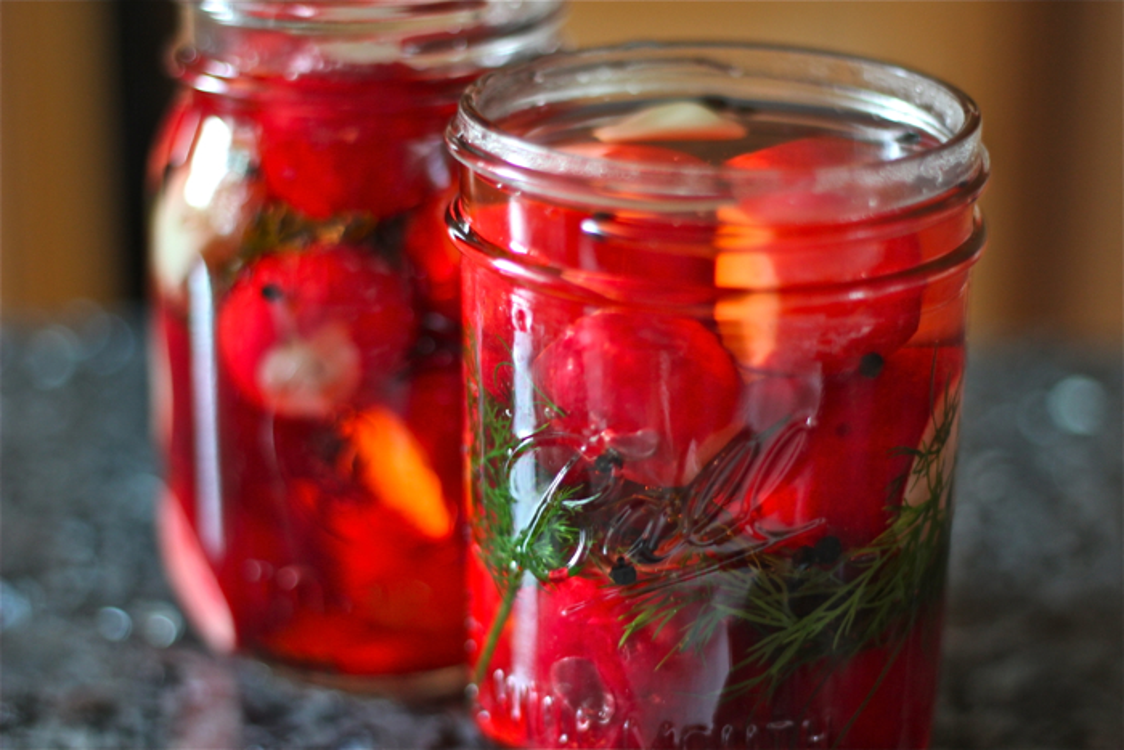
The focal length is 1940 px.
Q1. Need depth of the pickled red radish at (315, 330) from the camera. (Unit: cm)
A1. ~34.1 cm.

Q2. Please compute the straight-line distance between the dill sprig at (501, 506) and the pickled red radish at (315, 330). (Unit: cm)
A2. ~5.4 cm.

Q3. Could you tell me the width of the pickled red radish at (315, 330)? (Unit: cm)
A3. ~3.4 cm.

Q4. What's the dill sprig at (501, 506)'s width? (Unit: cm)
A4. ~1.6 cm.

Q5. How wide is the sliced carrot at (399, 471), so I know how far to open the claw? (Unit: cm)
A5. ~1.2 cm.

